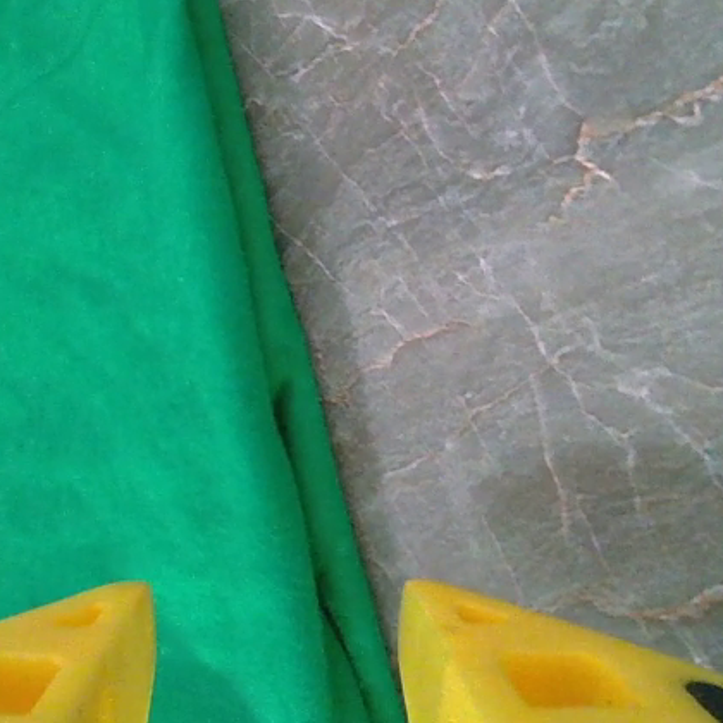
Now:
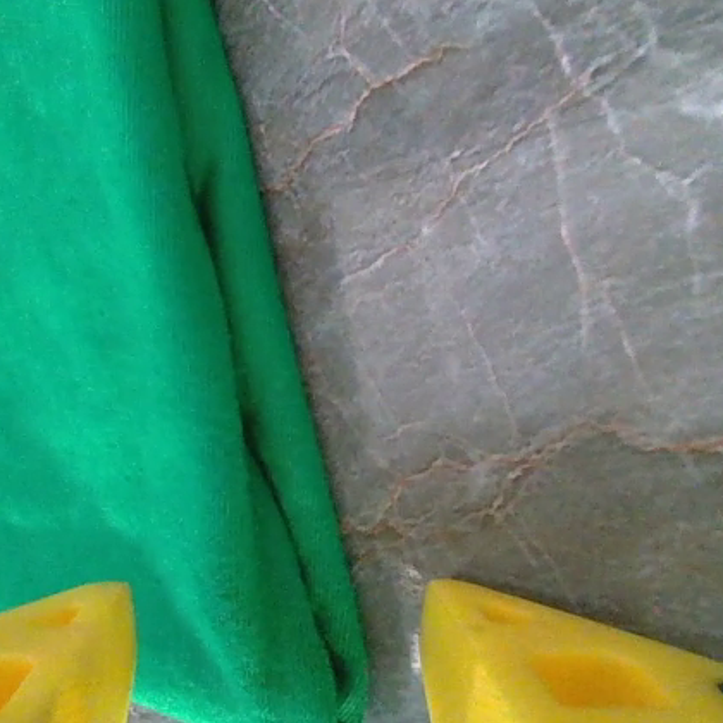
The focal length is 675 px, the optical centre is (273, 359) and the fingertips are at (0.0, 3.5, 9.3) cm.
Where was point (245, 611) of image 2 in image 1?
out of view
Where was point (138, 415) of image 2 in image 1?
[231, 576]
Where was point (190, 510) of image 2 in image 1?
[277, 652]
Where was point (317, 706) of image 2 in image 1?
out of view
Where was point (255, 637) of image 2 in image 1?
out of view
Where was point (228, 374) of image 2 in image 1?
[305, 548]
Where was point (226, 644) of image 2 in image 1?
out of view
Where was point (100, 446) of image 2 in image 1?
[193, 596]
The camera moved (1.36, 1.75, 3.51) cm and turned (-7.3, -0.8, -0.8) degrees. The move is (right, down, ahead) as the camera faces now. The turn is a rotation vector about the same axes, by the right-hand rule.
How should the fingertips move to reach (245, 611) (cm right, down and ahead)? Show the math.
In image 1: out of view, so can't triangulate
Estimated depth ≈ 10.5 cm
Right of the camera = (x - centre x) × depth / focal length = (245 - 273) × 10.5 / 675 = -0.4 cm
Down from the camera = (y - centre y) × depth / focal length = (611 - 359) × 10.5 / 675 = 3.9 cm
Offset = (right, down, depth) - fingertips = (-0.4, 3.9, 10.5) - (0.0, 3.5, 9.3) = (-0.4, 0.4, 1.2) cm
If I closed now, would that point be between the fingertips? maybe
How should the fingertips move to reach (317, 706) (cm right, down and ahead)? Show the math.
In image 1: out of view, so can't triangulate
Estimated depth ≈ 10.2 cm
Right of the camera = (x - centre x) × depth / focal length = (317 - 273) × 10.2 / 675 = 0.7 cm
Down from the camera = (y - centre y) × depth / focal length = (706 - 359) × 10.2 / 675 = 5.2 cm
Offset = (right, down, depth) - fingertips = (0.7, 5.2, 10.2) - (0.0, 3.5, 9.3) = (0.7, 1.7, 0.9) cm
If I closed now, would that point be between the fingertips? no
